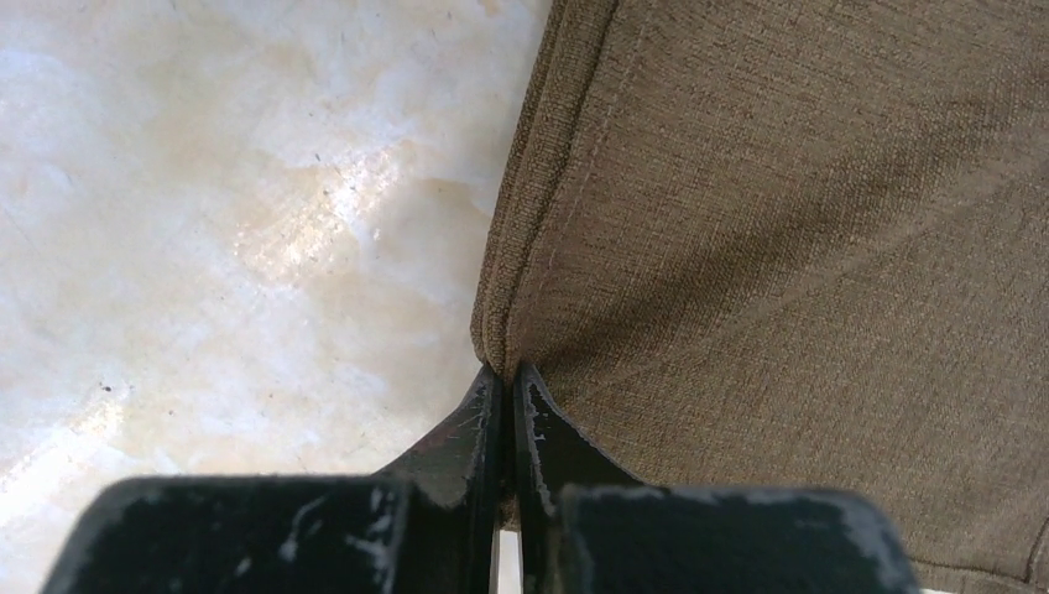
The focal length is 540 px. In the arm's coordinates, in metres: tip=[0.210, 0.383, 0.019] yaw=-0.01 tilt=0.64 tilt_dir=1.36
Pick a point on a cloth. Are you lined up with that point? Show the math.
Cloth: pixel (762, 287)
Spot straight below the gripper: (510, 373)
Error right in the image ≈ 0.070 m
Error up in the image ≈ 0.024 m
Image right, in the arm's axes = (cos(yaw), sin(yaw)) = (cos(-0.01), sin(-0.01)) = (1.000, -0.010)
Image up, in the arm's axes = (-sin(yaw), cos(yaw)) = (0.010, 1.000)
Move = error right · image right + error up · image up = 0.070 · (1.000, -0.010) + 0.024 · (0.010, 1.000) = (0.070, 0.023) m
Target = tip + move = (0.210, 0.383) + (0.070, 0.023) = (0.280, 0.406) m
Distance to move = √(0.070² + 0.023²) = 0.074 m
Lined up (within 0.02 m)? 0.074 ≥ 0.02, so no
